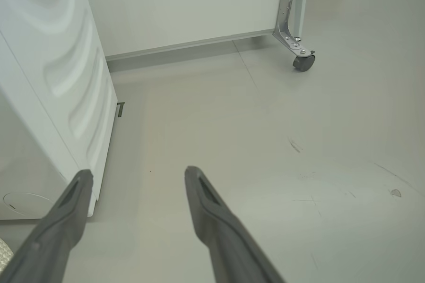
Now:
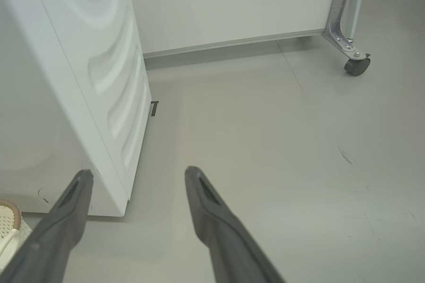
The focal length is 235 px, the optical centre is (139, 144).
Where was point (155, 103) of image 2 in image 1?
[121, 104]
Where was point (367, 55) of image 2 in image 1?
[312, 52]
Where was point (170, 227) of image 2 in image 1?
[138, 223]
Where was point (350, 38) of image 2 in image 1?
[297, 37]
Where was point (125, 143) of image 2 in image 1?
[90, 145]
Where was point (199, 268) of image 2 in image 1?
[165, 258]
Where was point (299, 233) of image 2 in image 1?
[254, 218]
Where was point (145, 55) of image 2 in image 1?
[108, 57]
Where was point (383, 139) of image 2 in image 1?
[326, 128]
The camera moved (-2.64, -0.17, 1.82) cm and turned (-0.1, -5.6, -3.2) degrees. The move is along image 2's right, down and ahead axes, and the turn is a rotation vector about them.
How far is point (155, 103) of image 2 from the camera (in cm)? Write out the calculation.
In image 1: (121, 104)
Lens distortion: small
Corrected for the turn = (121, 104) rotated by (0.1, 5.6, 3.2) degrees = (146, 103)
Shift in x = 146 - 155 = -9 px, too small to triangulate
Depth by eye: about 76.3 cm
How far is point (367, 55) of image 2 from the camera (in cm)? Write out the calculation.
In image 1: (312, 52)
Lens distortion: too large to triangulate
Depth by eye: about 62.4 cm
